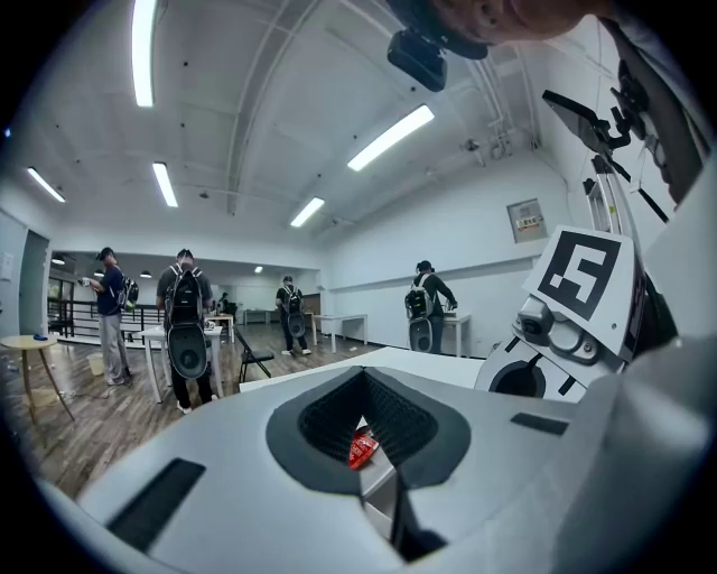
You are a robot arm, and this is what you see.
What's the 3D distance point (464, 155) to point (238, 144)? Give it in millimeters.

3374 mm or so.

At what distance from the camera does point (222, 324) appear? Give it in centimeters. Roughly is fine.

Roughly 407 cm from the viewpoint.

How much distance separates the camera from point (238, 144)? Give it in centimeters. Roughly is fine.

Depth: 176 cm.

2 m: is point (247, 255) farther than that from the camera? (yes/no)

Yes

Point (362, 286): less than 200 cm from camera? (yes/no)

No

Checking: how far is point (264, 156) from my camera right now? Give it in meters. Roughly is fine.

Depth: 2.15 m.

